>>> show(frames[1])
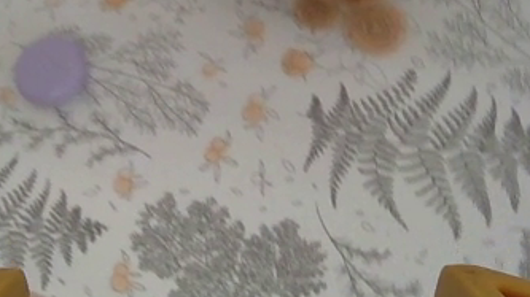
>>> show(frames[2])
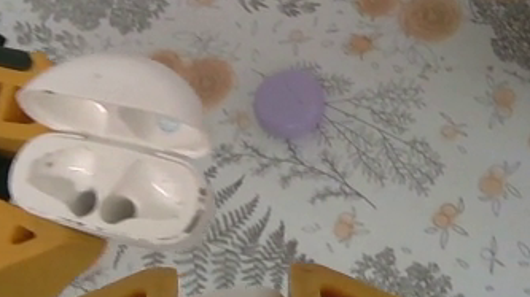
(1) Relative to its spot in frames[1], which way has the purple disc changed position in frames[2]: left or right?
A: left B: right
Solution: B
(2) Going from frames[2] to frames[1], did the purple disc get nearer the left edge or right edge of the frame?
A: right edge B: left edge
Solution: B
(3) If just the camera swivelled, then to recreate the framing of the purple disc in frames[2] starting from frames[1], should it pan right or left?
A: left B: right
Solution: A
